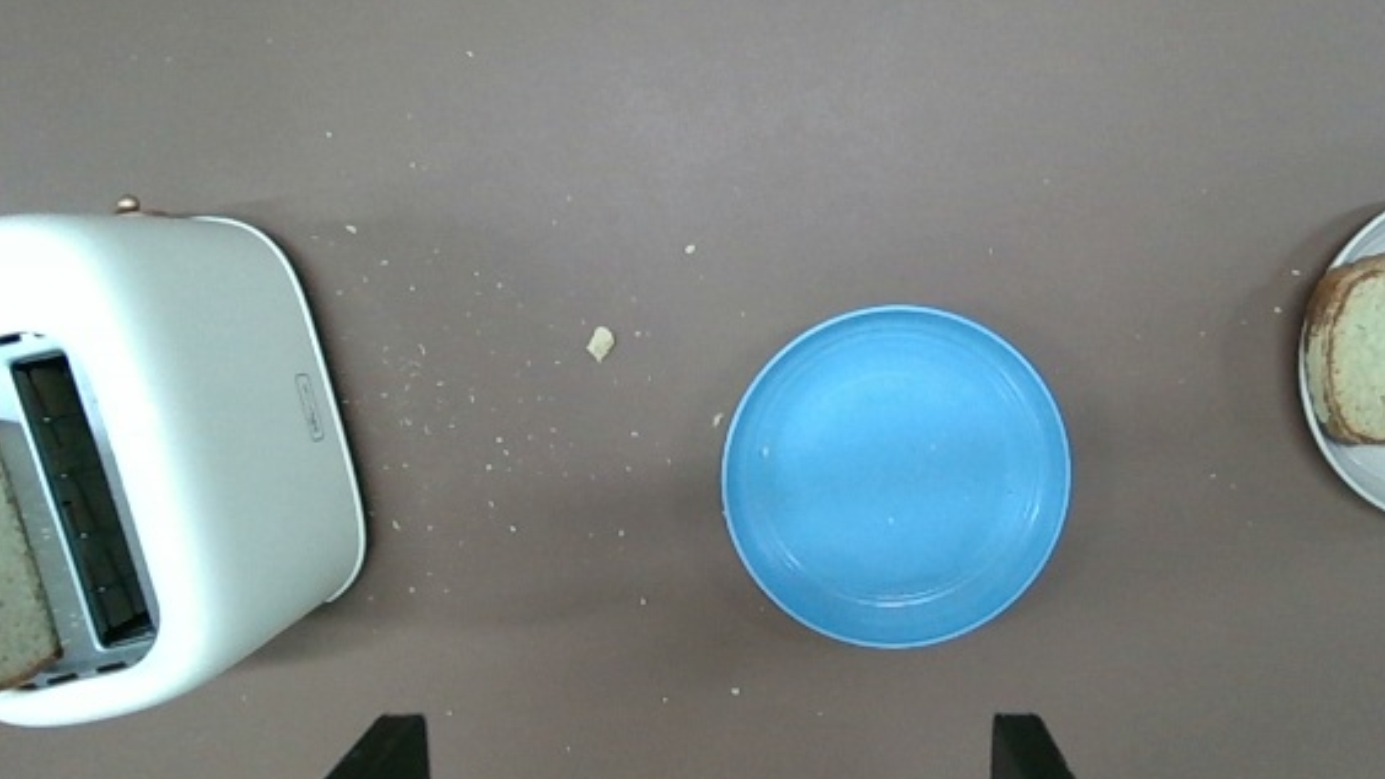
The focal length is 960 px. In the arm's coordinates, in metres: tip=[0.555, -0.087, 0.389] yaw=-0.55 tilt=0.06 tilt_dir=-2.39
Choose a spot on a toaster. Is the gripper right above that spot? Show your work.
Toaster: pixel (158, 399)
Where the gripper would land: (766, 388)
Offset right in the picture ≈ -0.255 m
Offset up in the picture ≈ 0.022 m
Picture right, in the arm's axes = (cos(yaw), sin(yaw)) = (cos(-0.55), sin(-0.55)) = (0.853, -0.523)
Picture up, in the arm's axes = (-sin(yaw), cos(yaw)) = (0.523, 0.853)
Move = offset right · picture right + offset up · picture up = -0.255 · (0.853, -0.523) + 0.022 · (0.523, 0.853) = (-0.206, 0.152) m
Target = tip + move = (0.555, -0.087) + (-0.206, 0.152) = (0.349, 0.065) m
Length of the move = √((-0.206)² + 0.152²) = 0.256 m
Lined up (within 0.02 m)? 0.256 ≥ 0.02, so no
